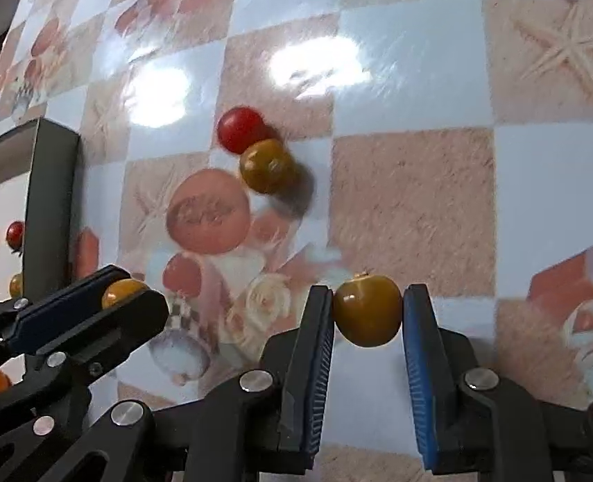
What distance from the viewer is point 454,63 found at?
0.496 feet

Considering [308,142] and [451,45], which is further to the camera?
[308,142]

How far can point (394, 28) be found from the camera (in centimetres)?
16.5

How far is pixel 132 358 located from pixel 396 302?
166 millimetres

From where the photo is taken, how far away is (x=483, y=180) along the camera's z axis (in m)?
0.144

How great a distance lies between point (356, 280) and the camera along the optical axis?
0.123 m

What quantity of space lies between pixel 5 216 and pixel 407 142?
13.40 inches

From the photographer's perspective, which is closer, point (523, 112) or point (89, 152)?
point (523, 112)

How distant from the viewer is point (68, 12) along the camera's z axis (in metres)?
0.315

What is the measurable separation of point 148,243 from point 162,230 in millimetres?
13

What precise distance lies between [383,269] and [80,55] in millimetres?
287

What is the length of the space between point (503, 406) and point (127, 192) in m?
0.221

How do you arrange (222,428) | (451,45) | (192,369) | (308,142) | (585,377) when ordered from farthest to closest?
(192,369) > (308,142) > (451,45) > (585,377) > (222,428)

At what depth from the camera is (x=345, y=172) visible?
0.559ft

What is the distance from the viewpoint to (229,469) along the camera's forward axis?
0.206ft

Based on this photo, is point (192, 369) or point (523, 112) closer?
point (523, 112)

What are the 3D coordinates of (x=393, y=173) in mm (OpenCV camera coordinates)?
(37, -26, 160)

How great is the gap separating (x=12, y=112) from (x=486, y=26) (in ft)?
1.368

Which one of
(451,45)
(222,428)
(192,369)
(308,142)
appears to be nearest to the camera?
(222,428)

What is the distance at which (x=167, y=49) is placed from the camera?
23.2 centimetres

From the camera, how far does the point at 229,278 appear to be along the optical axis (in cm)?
19.3

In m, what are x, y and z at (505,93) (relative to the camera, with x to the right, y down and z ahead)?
(0.079, -0.055, 0.141)

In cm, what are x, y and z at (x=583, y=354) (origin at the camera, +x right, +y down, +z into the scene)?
(9.8, 4.3, 12.1)
